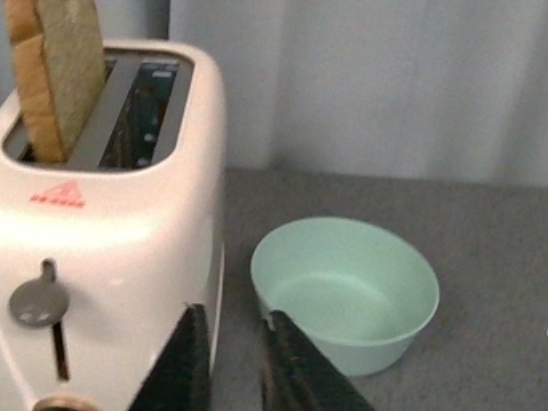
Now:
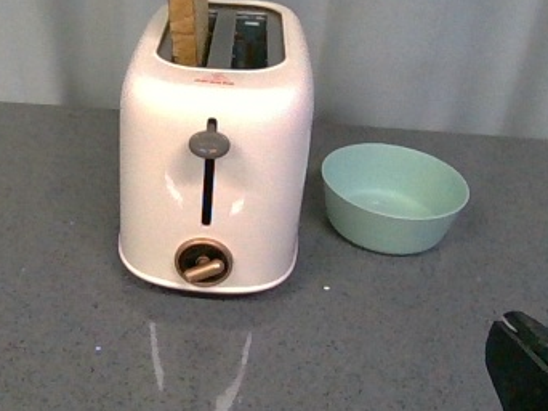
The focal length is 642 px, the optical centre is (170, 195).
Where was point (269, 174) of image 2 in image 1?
[142, 325]
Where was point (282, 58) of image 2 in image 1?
[173, 146]
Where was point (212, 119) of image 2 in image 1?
[48, 261]
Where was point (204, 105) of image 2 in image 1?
[40, 238]
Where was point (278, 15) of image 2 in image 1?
[190, 64]
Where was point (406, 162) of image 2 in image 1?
[366, 240]
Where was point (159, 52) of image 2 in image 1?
[6, 144]
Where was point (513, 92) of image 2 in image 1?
[507, 132]
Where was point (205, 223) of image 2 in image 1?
[63, 379]
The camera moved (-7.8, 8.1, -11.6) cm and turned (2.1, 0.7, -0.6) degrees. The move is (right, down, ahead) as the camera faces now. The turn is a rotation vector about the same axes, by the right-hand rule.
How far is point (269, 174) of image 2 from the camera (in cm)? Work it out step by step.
Same point in image 1: (142, 325)
Lens distortion: small
Corrected for the turn = (142, 325) rotated by (-2.1, -0.7, 0.6) degrees = (132, 349)
Shift in y = 349 - 174 = 175 px
Pixels from centre = 349 - 195 = 154 px
Depth = (focal length * move down - pixels from centre * move ahead) / shift = (642 * 8.1 - 154 * (-11.6)) / 175 = (5200.2 - (-1786.4)) / 175 = 6986.6 / 175 = 39.9 cm
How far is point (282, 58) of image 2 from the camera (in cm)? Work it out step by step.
Same point in image 1: (173, 146)
Lens distortion: small
Corrected for the turn = (173, 146) rotated by (-2.1, -0.7, 0.6) degrees = (166, 170)
Shift in x = 166 - 282 = -116 px
Pixels from centre = 166 - 170 = -4 px
Depth = (focal length * move right - pixels from centre * move ahead) / shift = (642 * (-7.8) - (-4) * (-11.6)) / (-116) = (-5007.6 - 46.4) / (-116) = -5054 / (-116) = 43.6 cm
